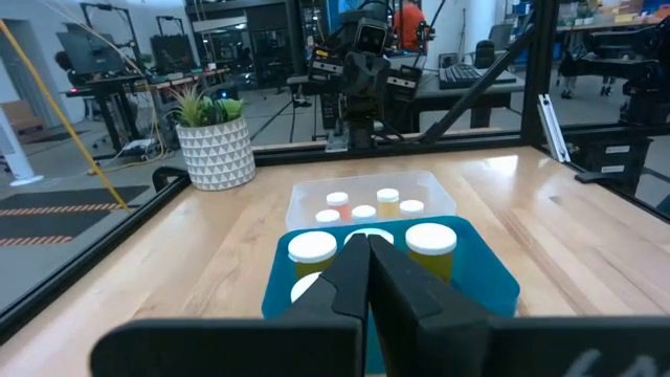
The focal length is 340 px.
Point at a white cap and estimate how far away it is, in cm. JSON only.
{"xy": [429, 237], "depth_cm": 30.3}
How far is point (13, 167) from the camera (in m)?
3.584
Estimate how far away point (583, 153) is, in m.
0.712
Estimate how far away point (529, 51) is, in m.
0.654
